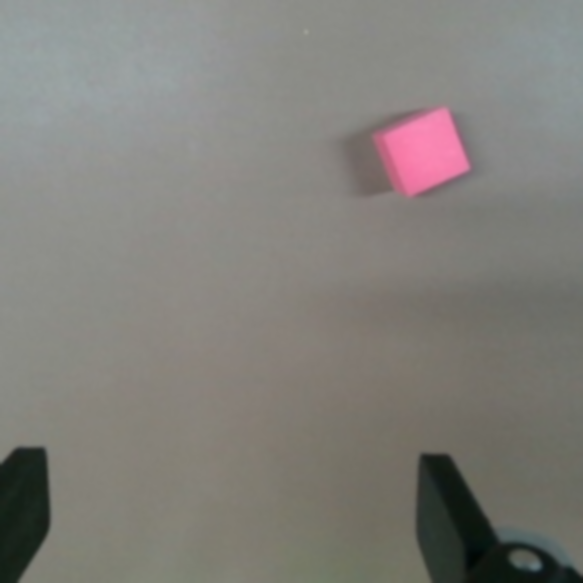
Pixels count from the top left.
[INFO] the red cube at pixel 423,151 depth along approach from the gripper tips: 39.1 cm
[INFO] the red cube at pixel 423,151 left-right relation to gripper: Right
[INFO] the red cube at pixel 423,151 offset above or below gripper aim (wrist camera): Up 11.4 cm
